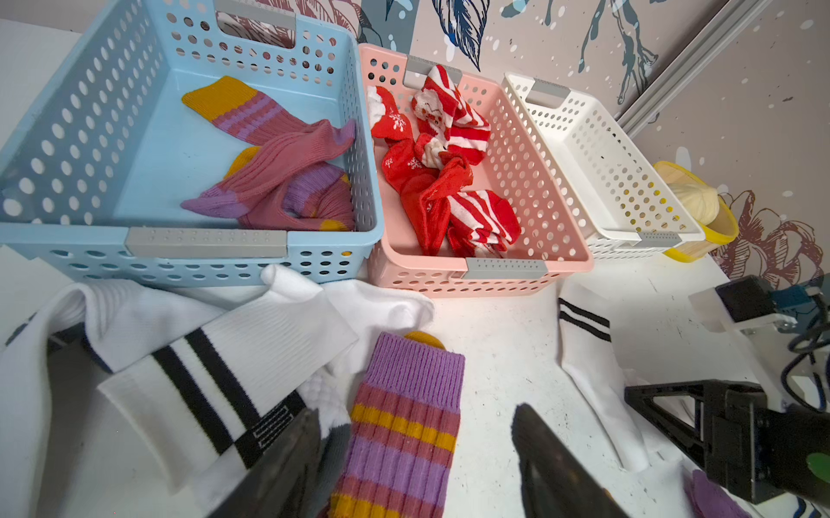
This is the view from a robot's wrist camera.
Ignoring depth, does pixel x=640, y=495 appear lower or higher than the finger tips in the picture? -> Lower
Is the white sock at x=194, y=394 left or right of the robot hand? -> Left
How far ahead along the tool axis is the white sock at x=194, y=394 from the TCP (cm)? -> Approximately 6.2 centimetres
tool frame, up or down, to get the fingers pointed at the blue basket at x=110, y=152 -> Up
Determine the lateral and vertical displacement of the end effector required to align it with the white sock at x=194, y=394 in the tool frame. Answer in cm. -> Left by 13.6 centimetres / down by 6.8 centimetres
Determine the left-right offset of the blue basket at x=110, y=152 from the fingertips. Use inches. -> Left by 9.6 inches
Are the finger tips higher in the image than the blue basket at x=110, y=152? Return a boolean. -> False
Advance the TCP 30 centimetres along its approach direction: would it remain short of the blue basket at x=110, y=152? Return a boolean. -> False
